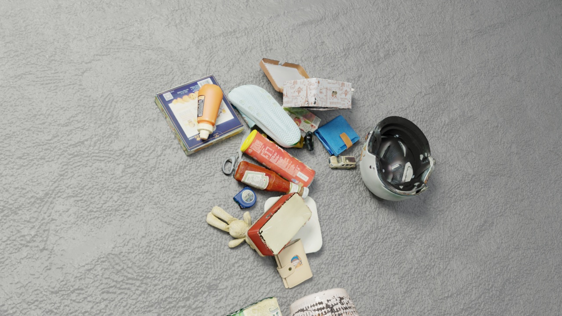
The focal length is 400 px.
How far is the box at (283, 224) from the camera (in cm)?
102.1
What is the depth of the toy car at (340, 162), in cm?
124.8
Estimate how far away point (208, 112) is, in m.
1.029
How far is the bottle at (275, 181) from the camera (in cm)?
109.7
